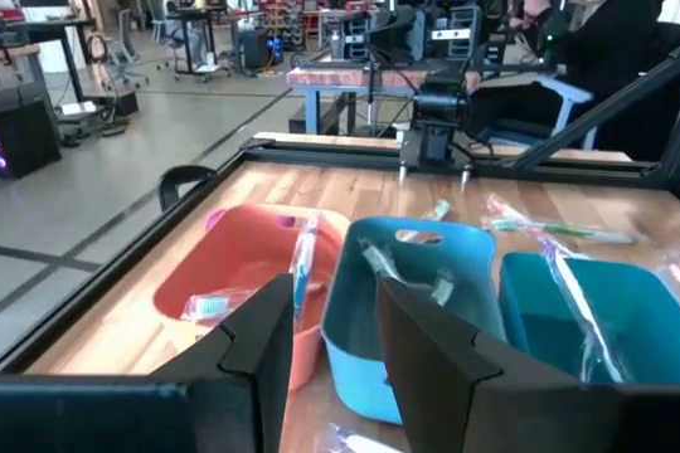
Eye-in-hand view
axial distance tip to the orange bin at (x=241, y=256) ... 0.347 m
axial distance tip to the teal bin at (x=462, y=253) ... 0.293 m
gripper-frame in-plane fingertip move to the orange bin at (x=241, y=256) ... 0.079 m to the left, 0.138 m down
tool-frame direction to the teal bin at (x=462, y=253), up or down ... down
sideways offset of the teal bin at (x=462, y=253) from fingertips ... 0.159 m to the right
